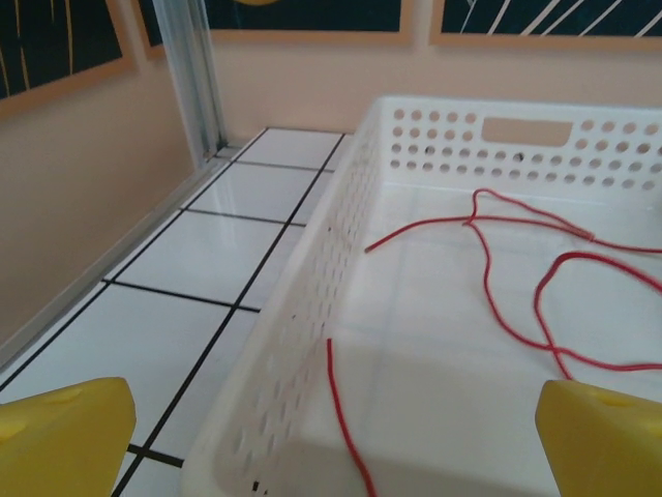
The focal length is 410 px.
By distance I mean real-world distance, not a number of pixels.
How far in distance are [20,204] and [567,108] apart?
424mm

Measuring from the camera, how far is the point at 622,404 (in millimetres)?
76

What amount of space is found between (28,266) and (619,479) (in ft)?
1.226

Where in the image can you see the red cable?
(537, 301)

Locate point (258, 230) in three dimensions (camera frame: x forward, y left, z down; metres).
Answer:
(0.339, 0.059, -0.017)

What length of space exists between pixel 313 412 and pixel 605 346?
0.169 meters

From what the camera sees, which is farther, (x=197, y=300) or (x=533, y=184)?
(x=533, y=184)

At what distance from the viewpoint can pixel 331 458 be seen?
0.611 feet

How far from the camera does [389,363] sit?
0.227 meters

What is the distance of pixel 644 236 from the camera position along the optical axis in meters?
0.308

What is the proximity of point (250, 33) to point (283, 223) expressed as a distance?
0.250 metres

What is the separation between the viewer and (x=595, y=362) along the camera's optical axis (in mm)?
221

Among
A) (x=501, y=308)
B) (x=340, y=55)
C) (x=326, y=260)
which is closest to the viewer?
(x=326, y=260)

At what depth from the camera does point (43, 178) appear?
0.320 m

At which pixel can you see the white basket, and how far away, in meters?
(310,311), 0.198 meters

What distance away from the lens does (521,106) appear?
1.065 feet

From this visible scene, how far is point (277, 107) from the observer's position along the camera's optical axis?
0.499 m

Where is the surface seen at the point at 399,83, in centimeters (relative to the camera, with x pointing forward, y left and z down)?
(44.6, -7.7, -18.3)

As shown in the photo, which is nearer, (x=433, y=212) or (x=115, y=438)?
(x=115, y=438)
